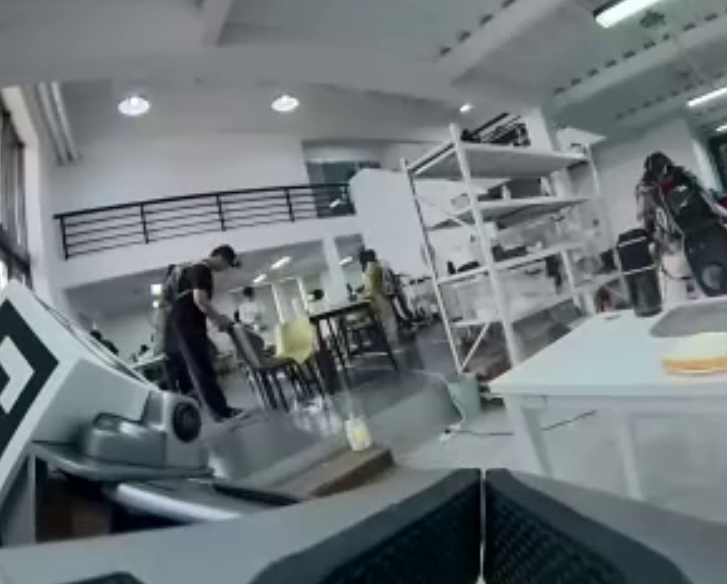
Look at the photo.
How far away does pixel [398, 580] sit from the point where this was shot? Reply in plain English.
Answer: Along the camera's viewing axis, pixel [398, 580] is 75 millimeters out.
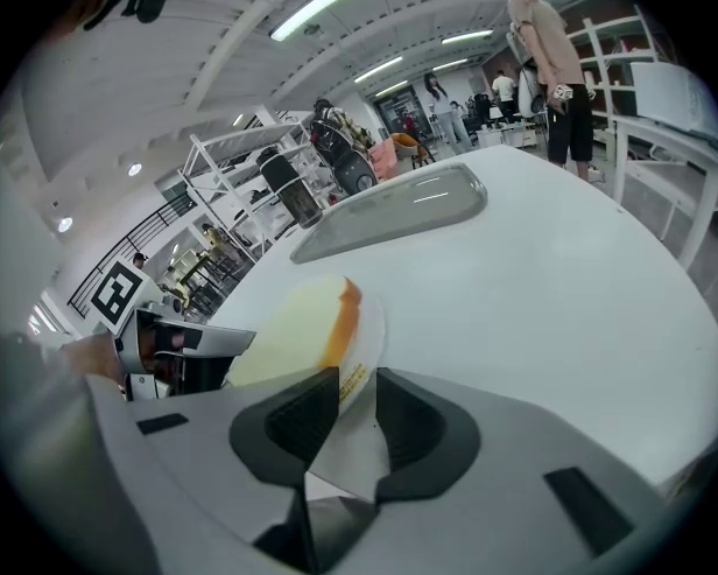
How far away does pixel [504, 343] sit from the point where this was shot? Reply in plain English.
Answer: Along the camera's viewing axis, pixel [504, 343] is 87 millimeters out.
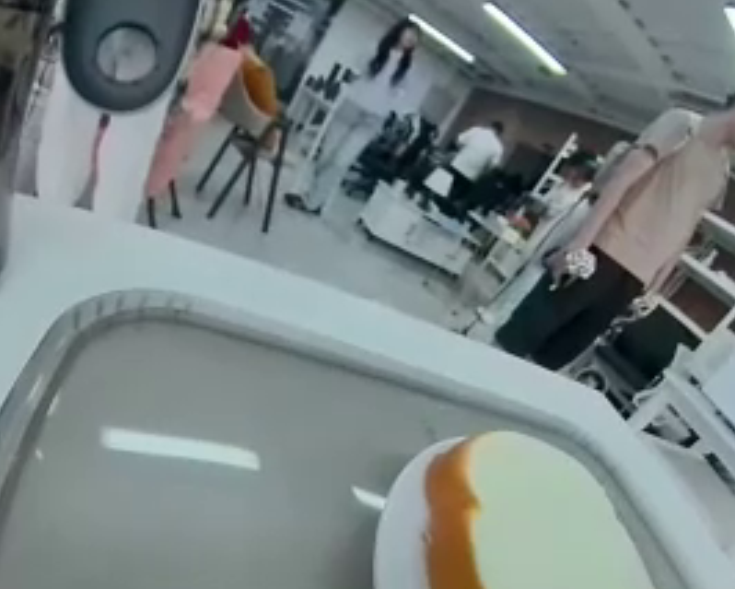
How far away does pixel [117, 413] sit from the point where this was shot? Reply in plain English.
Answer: Along the camera's viewing axis, pixel [117, 413] is 128 millimeters out.
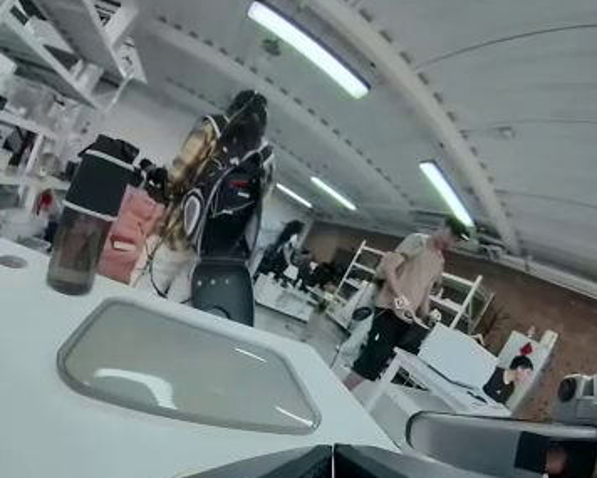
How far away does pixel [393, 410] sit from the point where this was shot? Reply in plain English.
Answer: Along the camera's viewing axis, pixel [393, 410] is 1897 millimeters out.
